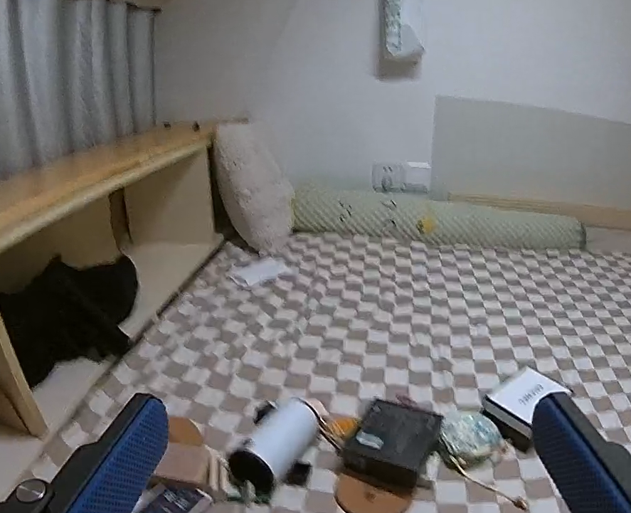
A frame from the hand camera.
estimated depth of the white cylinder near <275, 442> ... 48.1 cm
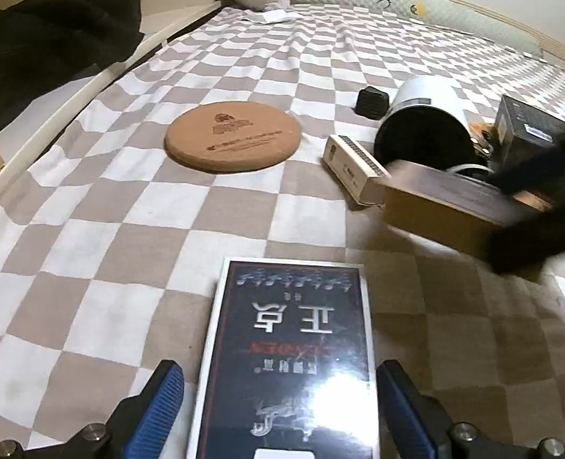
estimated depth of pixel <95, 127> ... 24.9 cm
